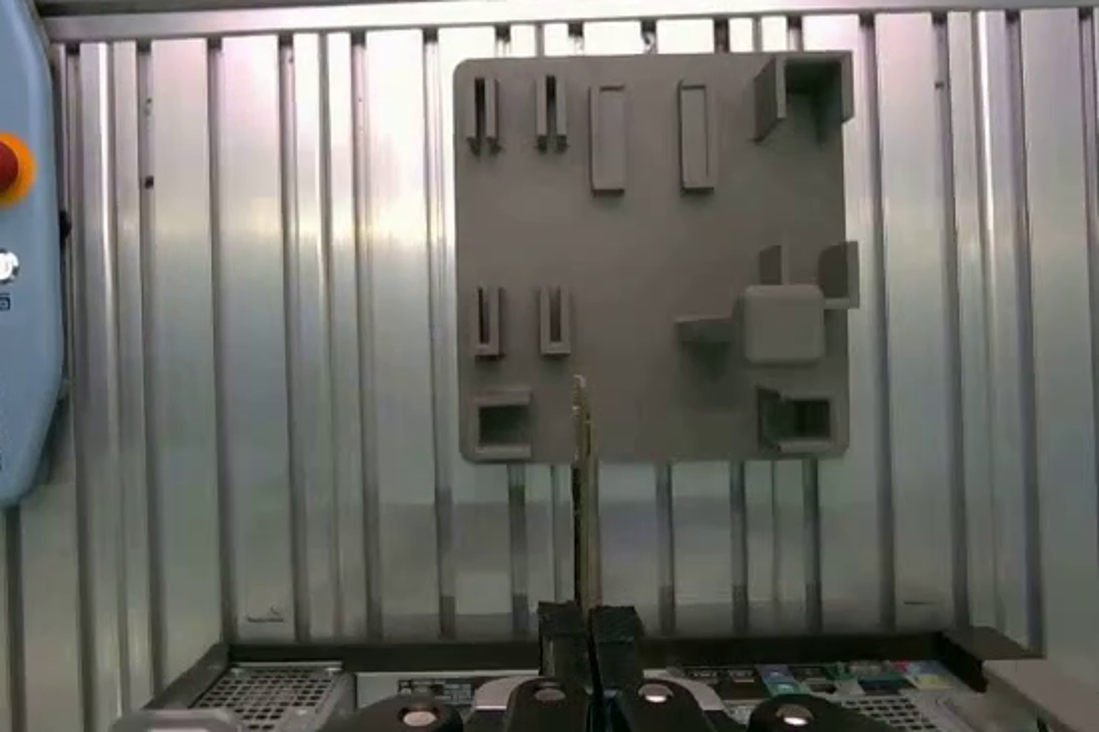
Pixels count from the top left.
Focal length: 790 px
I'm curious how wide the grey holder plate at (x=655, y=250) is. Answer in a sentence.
I'd put it at 201 millimetres.
